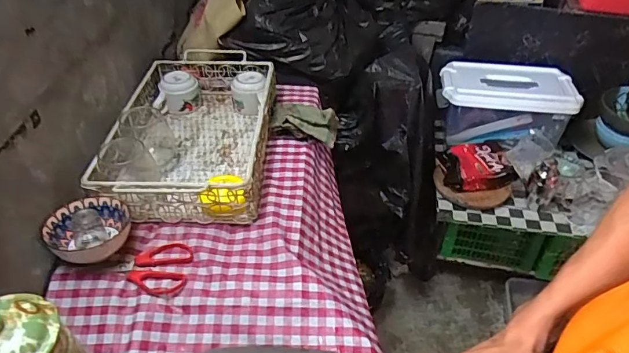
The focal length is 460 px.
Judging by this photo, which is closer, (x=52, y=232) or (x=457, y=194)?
(x=52, y=232)

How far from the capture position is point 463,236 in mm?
1361

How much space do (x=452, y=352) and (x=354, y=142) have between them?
0.697 m

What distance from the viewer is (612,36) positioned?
4.308 ft

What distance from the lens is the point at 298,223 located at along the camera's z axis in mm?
717

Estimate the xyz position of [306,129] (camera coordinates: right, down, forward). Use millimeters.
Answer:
(-14, -87, 844)

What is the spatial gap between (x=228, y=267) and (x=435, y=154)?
969 millimetres

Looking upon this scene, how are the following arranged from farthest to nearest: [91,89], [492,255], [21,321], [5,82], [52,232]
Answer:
[492,255] > [91,89] > [52,232] > [5,82] > [21,321]

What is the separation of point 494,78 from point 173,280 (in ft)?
3.788

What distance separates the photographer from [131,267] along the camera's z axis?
0.630 meters

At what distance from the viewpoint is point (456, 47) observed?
1556 mm

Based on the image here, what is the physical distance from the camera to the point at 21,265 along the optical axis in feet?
1.876

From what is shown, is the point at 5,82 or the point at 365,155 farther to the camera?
the point at 365,155

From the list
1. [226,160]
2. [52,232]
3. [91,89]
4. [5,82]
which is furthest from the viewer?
[226,160]

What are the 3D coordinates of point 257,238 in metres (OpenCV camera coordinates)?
(-0.085, 0.092, 0.682)

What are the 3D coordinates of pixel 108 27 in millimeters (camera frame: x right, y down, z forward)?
(-330, -239, 737)

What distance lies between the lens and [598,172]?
3.882 feet

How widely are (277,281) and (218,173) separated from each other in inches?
9.51

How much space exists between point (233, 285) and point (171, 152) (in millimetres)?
304

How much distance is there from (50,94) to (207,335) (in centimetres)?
37.9

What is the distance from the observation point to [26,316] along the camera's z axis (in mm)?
394

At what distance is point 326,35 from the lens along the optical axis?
1.071m

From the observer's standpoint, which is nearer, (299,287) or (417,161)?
(299,287)
